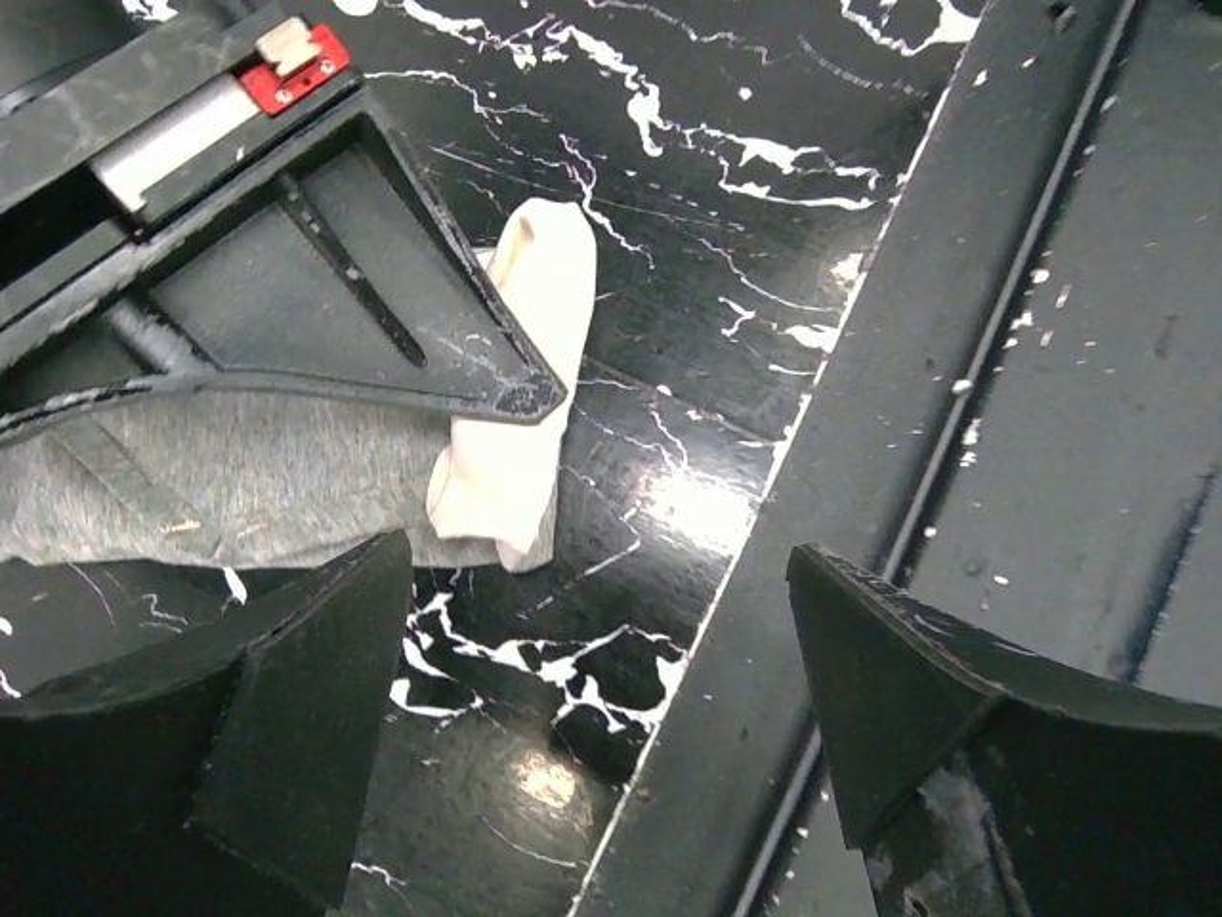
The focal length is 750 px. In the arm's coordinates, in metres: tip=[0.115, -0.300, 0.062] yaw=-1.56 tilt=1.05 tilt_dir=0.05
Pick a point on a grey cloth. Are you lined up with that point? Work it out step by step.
Grey cloth: at (214, 478)
Where the gripper would land if lowered straight down: (616, 572)
Gap right in the picture ≈ -0.106 m
Gap up in the picture ≈ 0.022 m
Picture right, in the arm's axes = (cos(yaw), sin(yaw)) = (cos(-1.56), sin(-1.56)) = (0.011, -1.000)
Picture up, in the arm's axes = (-sin(yaw), cos(yaw)) = (1.000, 0.011)
Move = gap right · picture right + gap up · picture up = -0.106 · (0.011, -1.000) + 0.022 · (1.000, 0.011) = (0.021, 0.106) m
Goal = tip + move = (0.115, -0.300) + (0.021, 0.106) = (0.136, -0.194) m
Distance to move = √(0.021² + 0.106²) = 0.108 m
Lined up (within 0.02 m)? 0.108 ≥ 0.02, so no
